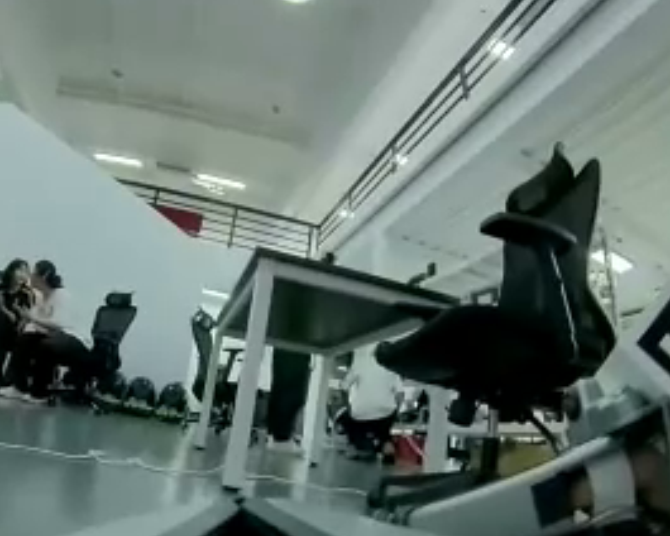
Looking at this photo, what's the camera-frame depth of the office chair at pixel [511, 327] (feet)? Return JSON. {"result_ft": 2.7}
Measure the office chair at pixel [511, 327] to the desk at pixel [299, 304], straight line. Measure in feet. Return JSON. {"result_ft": 2.8}
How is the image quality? The image is soft and slightly blurry, with a greenish tint and bright ceiling lights.
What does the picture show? A low, tilted view of a large indoor workspace with a desk, black office chairs, a few people and a railed upper level.
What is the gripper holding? The gripper doesn't appear to be holding anything.
